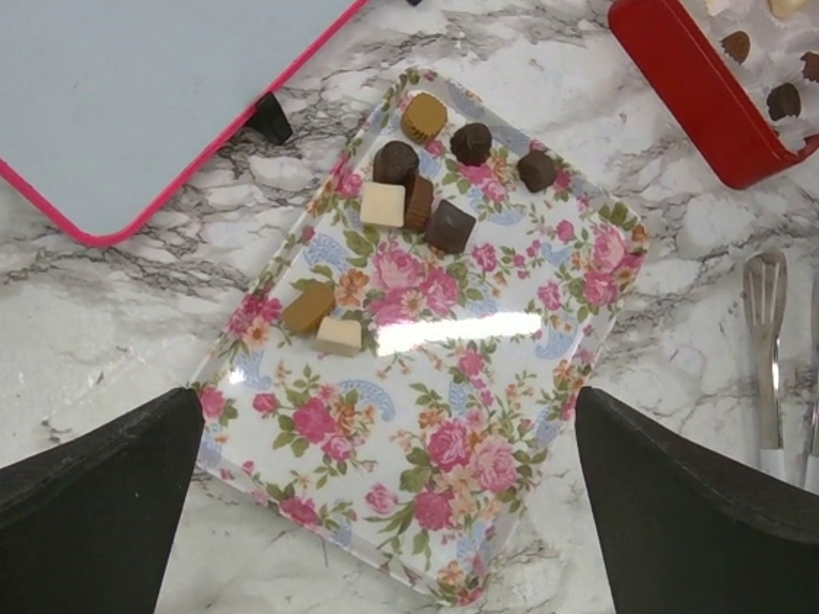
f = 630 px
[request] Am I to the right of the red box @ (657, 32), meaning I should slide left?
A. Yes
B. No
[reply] B. No
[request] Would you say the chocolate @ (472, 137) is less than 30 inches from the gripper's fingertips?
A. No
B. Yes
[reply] B. Yes
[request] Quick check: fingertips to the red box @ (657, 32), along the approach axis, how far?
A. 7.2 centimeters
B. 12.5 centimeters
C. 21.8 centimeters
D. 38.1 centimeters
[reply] D. 38.1 centimeters
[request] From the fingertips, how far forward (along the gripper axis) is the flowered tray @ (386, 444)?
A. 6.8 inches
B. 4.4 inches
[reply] B. 4.4 inches
